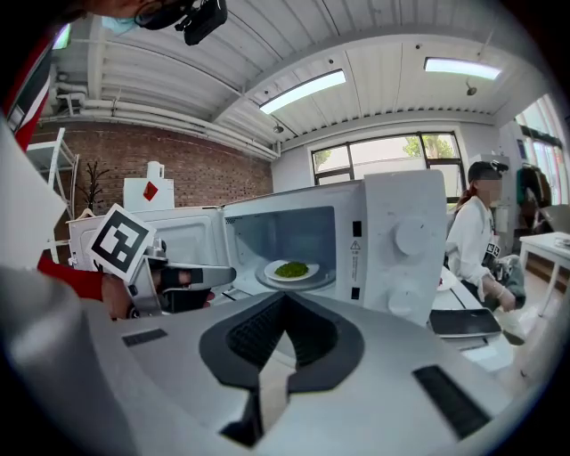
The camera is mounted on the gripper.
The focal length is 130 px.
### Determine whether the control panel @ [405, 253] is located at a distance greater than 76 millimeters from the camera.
yes

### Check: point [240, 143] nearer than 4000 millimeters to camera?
yes

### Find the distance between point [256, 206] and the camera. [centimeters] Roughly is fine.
Estimated at 27 centimeters.

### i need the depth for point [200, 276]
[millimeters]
Point [200, 276] sits about 139 millimeters away.

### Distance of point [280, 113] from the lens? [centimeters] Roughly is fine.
Depth: 219 centimeters.

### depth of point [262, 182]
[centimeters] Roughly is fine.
Roughly 346 centimeters from the viewpoint.

